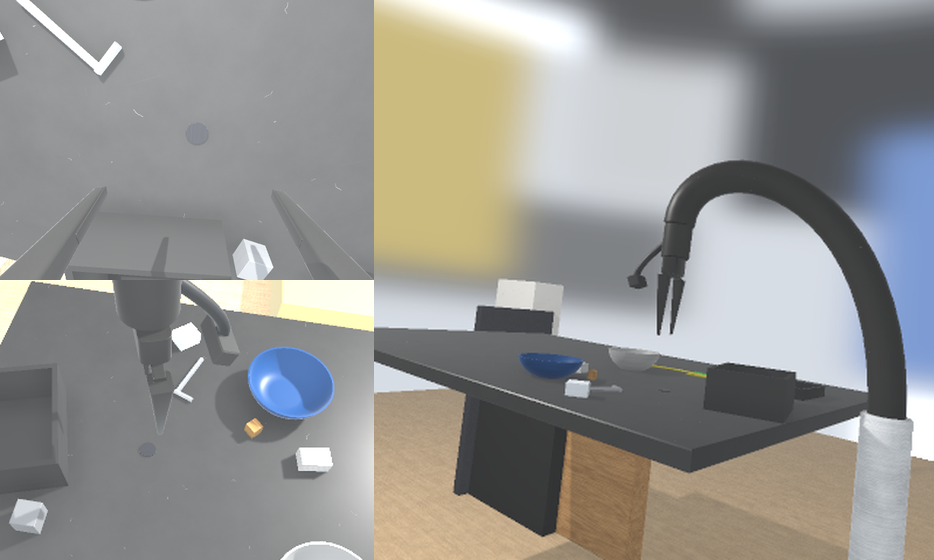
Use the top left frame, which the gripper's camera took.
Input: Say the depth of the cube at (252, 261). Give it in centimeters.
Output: Looks like 25.3 cm.
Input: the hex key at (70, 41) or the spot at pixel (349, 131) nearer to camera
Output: The hex key at (70, 41) sits closer.
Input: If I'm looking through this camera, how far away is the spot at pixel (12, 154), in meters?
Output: That's 0.240 m.
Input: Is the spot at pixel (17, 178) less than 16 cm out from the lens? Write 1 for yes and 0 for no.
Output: 0
